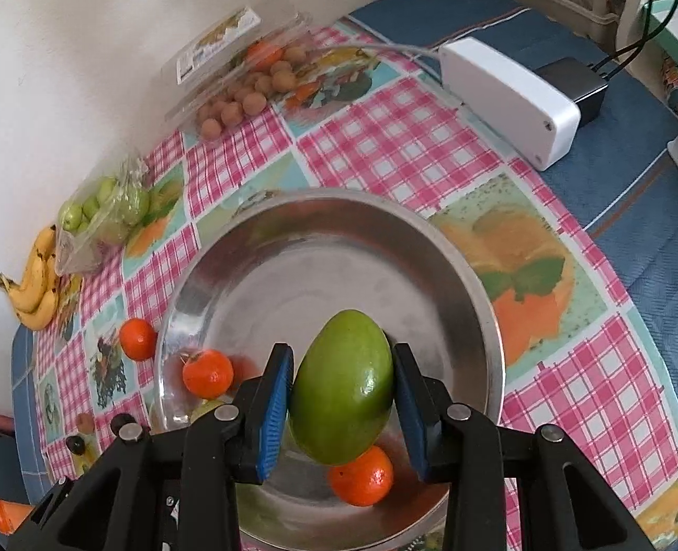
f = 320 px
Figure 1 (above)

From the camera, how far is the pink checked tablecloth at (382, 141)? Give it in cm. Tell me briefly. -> About 23.2 cm.
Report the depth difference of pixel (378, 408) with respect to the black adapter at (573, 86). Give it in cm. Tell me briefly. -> Roughly -5.2 cm.
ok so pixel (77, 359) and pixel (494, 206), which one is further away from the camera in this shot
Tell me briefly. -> Pixel (77, 359) is more distant.
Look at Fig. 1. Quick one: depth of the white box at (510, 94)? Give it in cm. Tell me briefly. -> Maybe 15.9 cm.
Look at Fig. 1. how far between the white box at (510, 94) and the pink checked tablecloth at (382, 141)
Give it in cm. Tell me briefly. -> ~10.5 cm
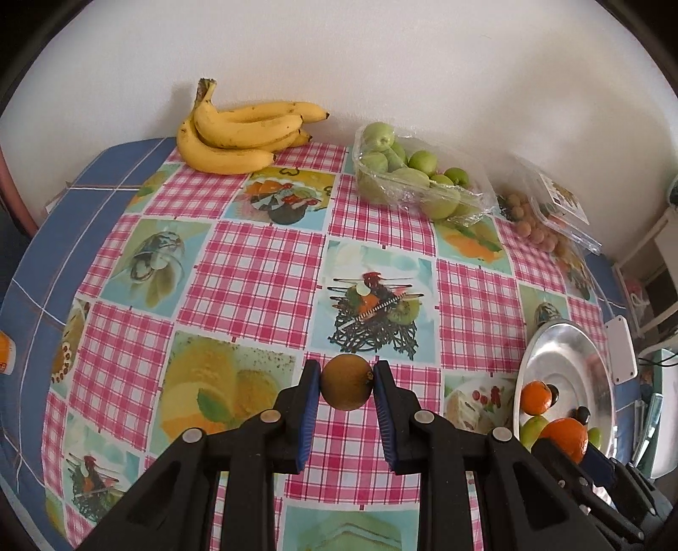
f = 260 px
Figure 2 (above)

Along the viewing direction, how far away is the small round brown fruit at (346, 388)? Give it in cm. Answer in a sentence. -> The camera is 10.4 cm from the small round brown fruit at (346, 388).
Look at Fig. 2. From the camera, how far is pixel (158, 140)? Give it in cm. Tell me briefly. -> Estimated at 34.0 cm.
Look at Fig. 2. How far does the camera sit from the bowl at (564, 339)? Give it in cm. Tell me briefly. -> That's 24.0 cm.
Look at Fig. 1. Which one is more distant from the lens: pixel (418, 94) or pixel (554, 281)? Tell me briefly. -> Probably pixel (418, 94).
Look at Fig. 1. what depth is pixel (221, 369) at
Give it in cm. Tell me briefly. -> Depth: 20.0 cm.
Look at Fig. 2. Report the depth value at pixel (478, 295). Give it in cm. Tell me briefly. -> Somewhere near 26.4 cm.
